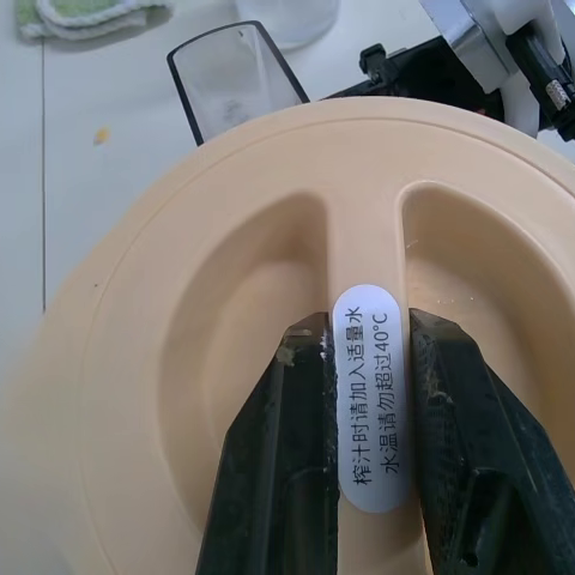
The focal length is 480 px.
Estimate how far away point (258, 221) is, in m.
0.111
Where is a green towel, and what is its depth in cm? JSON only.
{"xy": [65, 18], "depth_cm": 38.6}
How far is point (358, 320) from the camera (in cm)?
9.0
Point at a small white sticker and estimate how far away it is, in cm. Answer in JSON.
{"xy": [374, 437], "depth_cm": 8.2}
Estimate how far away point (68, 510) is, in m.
0.089
